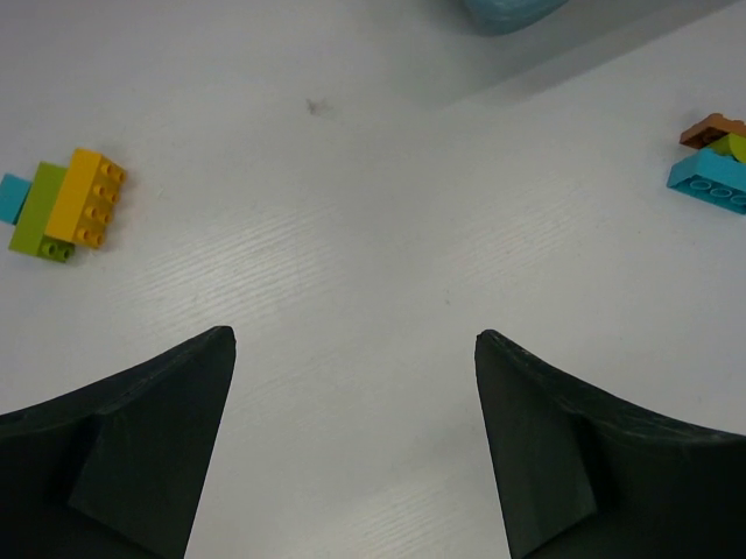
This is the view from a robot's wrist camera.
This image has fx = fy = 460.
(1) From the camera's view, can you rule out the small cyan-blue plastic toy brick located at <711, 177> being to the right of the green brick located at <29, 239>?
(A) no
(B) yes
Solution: A
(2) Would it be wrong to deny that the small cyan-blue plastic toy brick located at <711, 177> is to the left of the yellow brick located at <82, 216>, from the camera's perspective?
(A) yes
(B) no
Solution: B
